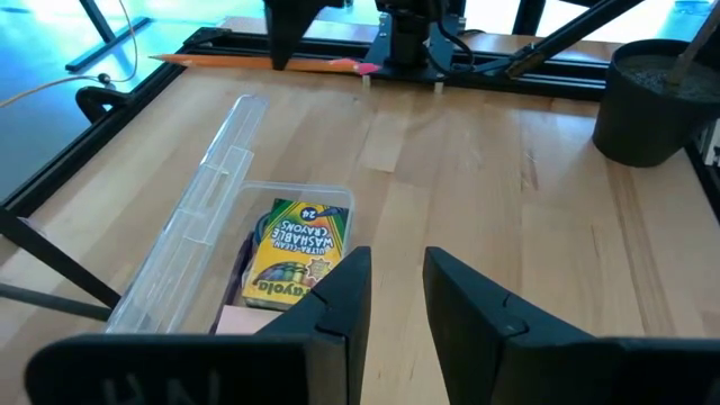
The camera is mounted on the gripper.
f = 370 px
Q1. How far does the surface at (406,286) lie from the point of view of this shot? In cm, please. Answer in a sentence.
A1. The depth of the surface at (406,286) is 32.7 cm.

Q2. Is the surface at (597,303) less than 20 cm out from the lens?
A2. no

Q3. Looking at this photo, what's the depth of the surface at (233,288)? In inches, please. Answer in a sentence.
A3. The surface at (233,288) lies at roughly 12.9 in from the camera.

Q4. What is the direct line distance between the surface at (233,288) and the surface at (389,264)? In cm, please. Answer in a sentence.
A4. The 3D distance between the surface at (233,288) and the surface at (389,264) comes to 14.4 cm.

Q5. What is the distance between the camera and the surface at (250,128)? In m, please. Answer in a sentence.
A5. From where the picture was taken, the surface at (250,128) is about 0.255 m away.

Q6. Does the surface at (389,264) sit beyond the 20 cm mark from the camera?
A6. yes

